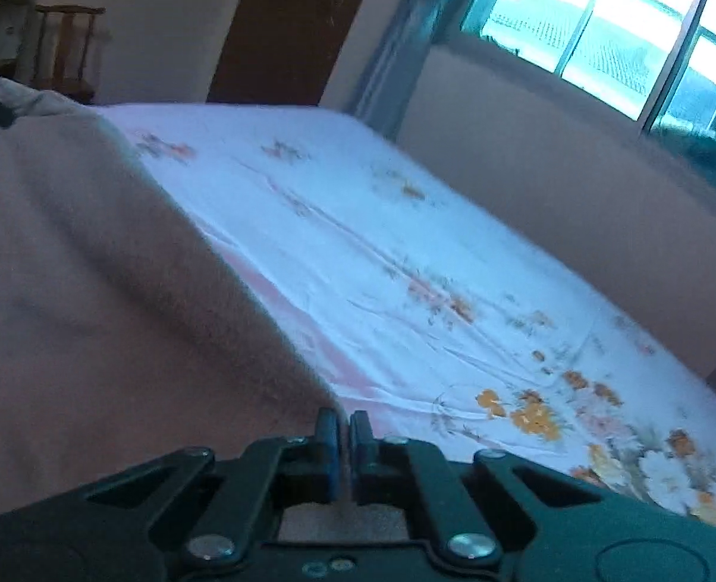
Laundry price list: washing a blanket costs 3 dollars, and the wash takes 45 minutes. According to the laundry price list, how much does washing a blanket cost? 3 dollars
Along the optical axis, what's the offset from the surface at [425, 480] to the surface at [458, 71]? 1.40 meters
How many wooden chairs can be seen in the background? Just one
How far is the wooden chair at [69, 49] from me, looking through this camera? 1.46 meters
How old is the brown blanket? The photo can't tell
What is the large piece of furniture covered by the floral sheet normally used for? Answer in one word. Sleeping
